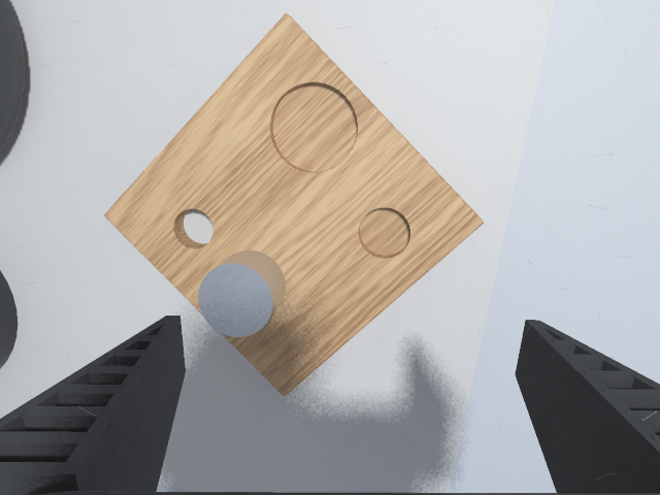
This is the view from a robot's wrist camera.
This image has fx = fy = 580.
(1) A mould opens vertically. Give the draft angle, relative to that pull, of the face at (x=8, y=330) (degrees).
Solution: 0 deg
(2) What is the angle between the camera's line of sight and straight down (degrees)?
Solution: 15 deg
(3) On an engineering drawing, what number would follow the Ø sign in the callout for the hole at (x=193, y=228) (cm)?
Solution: 2 centimeters
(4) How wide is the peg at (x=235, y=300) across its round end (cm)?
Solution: 4 centimeters
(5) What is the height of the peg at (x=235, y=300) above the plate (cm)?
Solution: 3 centimeters
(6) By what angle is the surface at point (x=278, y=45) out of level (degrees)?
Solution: 0 deg
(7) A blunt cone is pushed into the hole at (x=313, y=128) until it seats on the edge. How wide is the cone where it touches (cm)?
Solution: 4 centimeters
